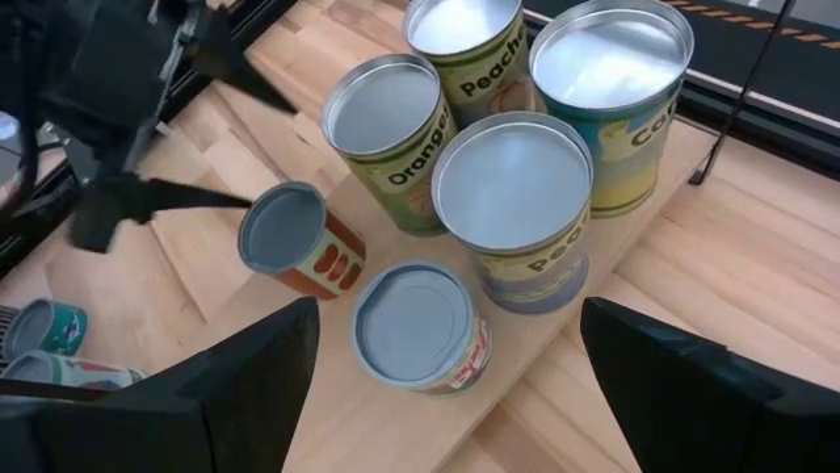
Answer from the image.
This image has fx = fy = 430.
you're the gripper. is the cylindrical silver-topped can at (389, 124) less than 20 cm from your fingertips? Write 1 for yes and 0 for no.

1

